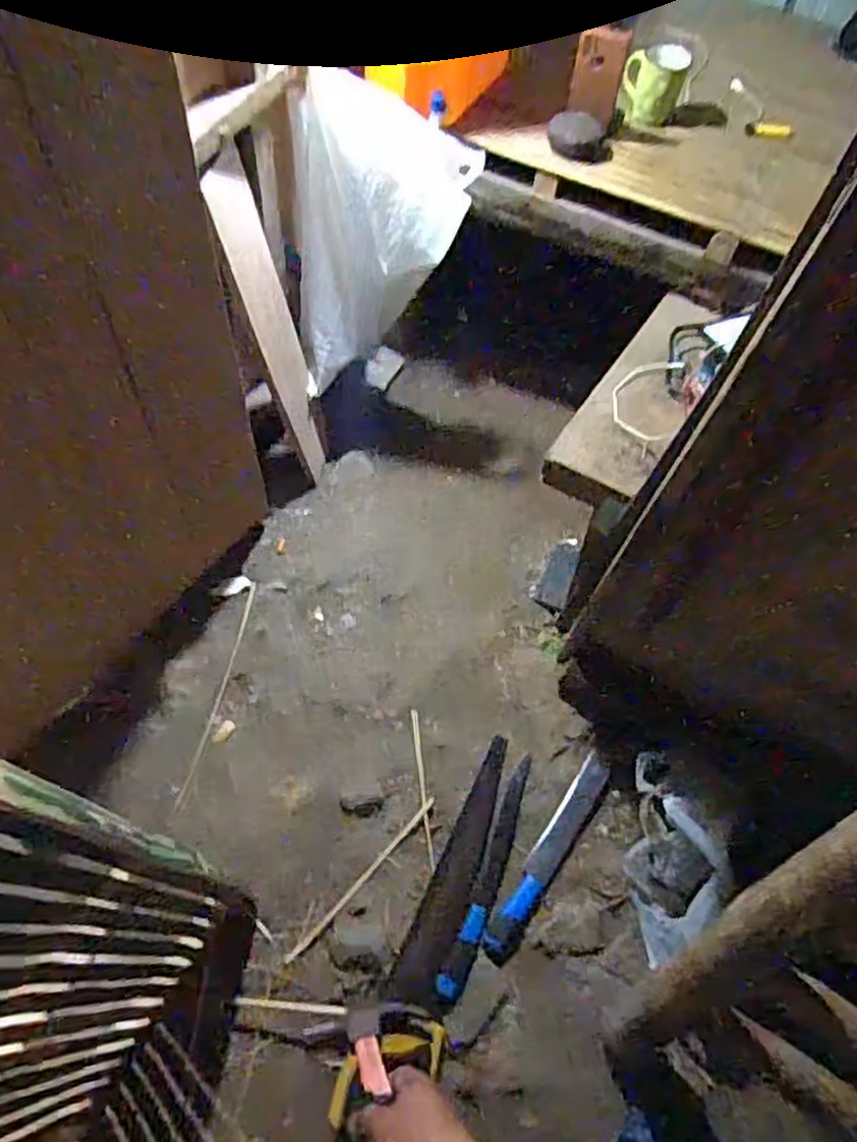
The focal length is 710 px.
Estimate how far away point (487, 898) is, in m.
1.141
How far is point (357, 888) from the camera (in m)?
1.155
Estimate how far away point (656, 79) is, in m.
1.225
